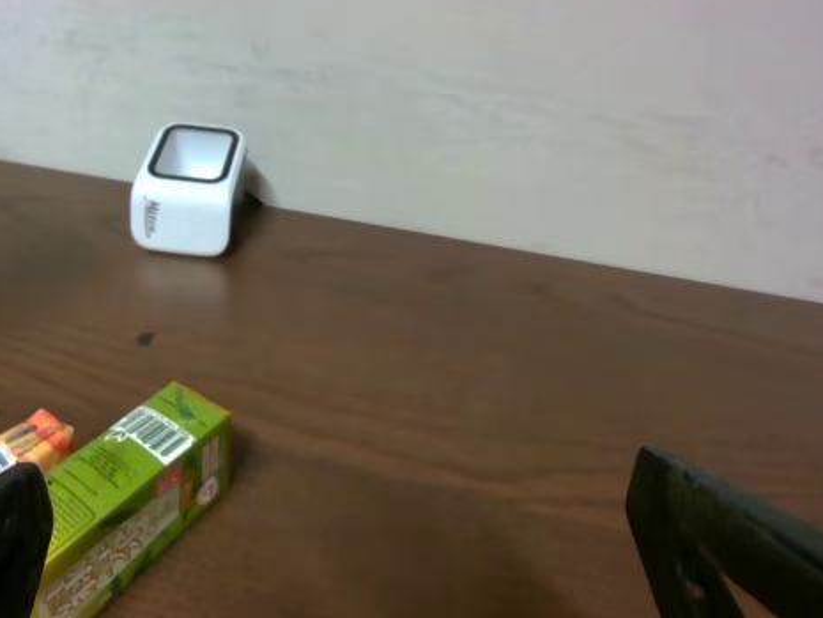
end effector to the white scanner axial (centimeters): 41.2
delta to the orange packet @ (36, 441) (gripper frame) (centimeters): 12.4 to the left, 8.5 down and 12.1 forward
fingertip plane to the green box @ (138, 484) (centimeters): 9.9
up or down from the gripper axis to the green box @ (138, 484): down
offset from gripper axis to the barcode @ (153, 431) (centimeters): 7.5 to the left and 8.3 down
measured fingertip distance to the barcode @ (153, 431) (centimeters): 17.0
